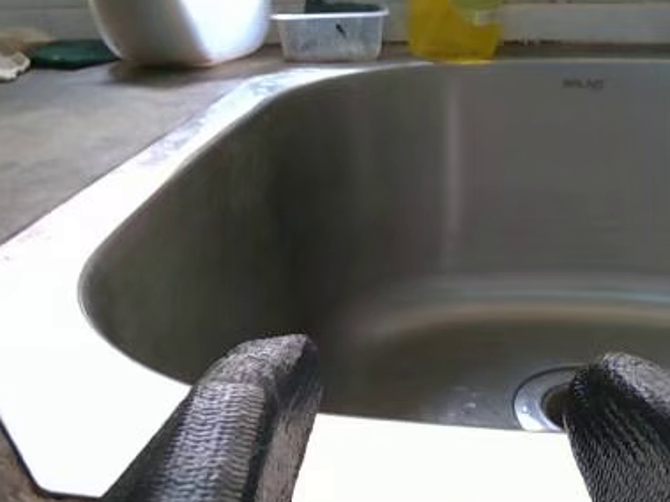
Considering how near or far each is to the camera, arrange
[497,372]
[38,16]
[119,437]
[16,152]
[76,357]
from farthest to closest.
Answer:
[38,16] → [497,372] → [16,152] → [76,357] → [119,437]

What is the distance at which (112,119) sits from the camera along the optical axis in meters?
0.395

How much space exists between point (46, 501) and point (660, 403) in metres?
0.099

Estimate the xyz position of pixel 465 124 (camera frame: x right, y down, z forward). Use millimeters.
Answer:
(95, -91, 524)

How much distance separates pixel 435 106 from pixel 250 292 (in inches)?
8.82

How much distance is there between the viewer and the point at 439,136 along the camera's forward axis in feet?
1.715

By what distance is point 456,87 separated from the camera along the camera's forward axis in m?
0.517

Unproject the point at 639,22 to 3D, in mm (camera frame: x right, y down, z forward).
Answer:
(232, -175, 544)

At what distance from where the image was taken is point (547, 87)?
51.5 cm

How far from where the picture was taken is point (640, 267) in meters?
0.538

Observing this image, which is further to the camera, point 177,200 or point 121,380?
point 177,200

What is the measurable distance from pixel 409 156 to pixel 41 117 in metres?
0.237

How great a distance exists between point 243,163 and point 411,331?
0.215m

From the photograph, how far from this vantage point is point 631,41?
1.803 feet

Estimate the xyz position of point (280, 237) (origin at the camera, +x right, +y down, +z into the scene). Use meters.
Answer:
(-0.030, -0.007, 0.419)

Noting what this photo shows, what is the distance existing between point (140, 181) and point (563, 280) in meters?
0.367

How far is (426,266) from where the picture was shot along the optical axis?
547 millimetres

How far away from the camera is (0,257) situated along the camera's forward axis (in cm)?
22.3

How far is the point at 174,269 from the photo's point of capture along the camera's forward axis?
0.282m

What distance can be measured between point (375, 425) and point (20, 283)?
11.9 cm

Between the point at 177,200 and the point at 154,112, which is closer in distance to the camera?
the point at 177,200

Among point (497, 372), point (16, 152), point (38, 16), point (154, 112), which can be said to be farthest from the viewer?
point (38, 16)

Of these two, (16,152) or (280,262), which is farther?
(280,262)
